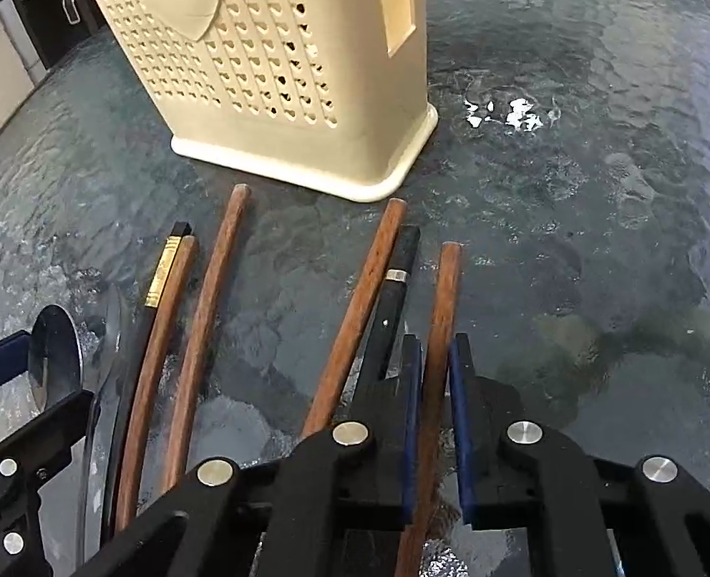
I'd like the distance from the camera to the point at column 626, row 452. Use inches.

4.1 in.

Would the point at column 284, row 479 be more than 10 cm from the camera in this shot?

Nope.

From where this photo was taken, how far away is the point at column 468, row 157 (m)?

0.172 m.

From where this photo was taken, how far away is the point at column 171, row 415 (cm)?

14.1 cm.

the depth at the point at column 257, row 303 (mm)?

157 mm.

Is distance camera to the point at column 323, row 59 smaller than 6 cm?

Nope.

